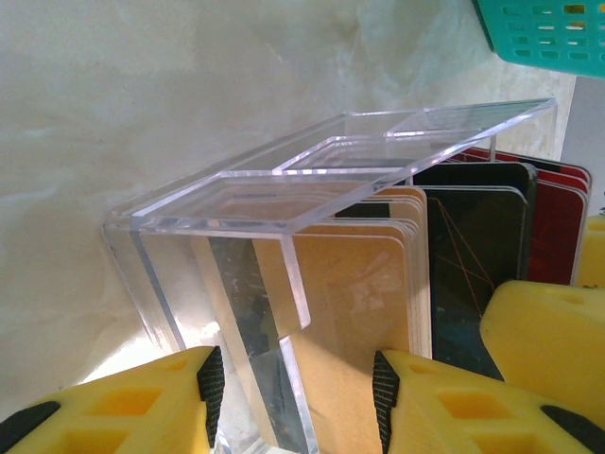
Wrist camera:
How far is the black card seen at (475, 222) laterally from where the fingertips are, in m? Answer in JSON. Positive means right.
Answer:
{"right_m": 0.044}
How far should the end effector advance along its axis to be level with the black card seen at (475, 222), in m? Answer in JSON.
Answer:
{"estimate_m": 0.016}
